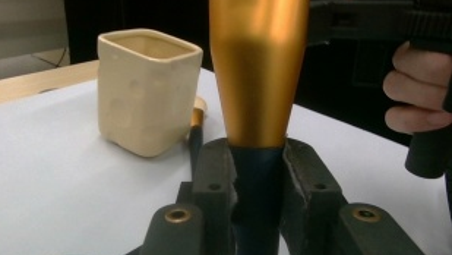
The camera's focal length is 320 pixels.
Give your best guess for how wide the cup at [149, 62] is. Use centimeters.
Maybe 9.5 cm.
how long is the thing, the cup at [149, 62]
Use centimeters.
close to 13.8 cm
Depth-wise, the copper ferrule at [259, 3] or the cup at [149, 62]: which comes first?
It's the copper ferrule.
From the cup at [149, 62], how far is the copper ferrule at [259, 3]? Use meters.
Approximately 0.215 m.
